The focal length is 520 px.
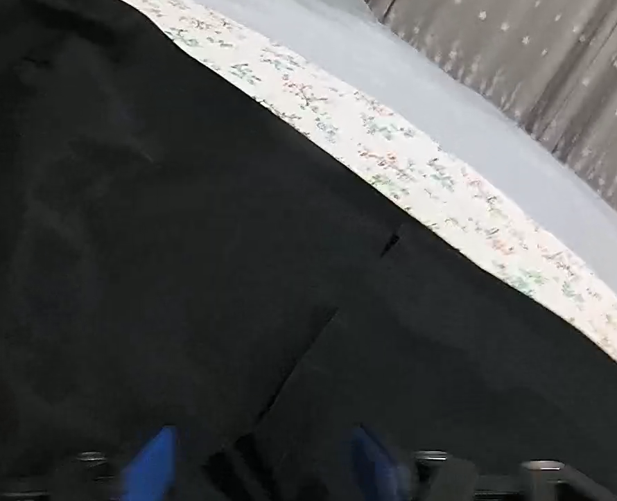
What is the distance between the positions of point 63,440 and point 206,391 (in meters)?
0.045

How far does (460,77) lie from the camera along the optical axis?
81.25 inches

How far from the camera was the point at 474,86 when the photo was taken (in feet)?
6.721

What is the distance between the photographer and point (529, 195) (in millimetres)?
586

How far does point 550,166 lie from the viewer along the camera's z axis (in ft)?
3.009

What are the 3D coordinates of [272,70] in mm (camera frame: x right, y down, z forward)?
(-31, -165, 450)

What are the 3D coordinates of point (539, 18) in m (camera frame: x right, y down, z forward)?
(0.954, -0.977, 1.829)

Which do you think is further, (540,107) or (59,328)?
(540,107)

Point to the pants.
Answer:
(126,218)

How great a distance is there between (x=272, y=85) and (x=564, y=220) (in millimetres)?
406

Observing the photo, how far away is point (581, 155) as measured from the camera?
188.7cm

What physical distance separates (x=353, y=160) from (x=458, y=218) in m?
0.092

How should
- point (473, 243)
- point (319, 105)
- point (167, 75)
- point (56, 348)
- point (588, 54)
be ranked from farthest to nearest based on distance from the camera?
1. point (588, 54)
2. point (319, 105)
3. point (473, 243)
4. point (167, 75)
5. point (56, 348)

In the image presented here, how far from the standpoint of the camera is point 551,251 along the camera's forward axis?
1.493 ft

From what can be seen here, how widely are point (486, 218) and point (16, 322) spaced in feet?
1.240

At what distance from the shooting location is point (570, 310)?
36.7cm

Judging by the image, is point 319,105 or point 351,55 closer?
point 319,105

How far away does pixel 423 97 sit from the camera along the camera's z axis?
27.36 inches
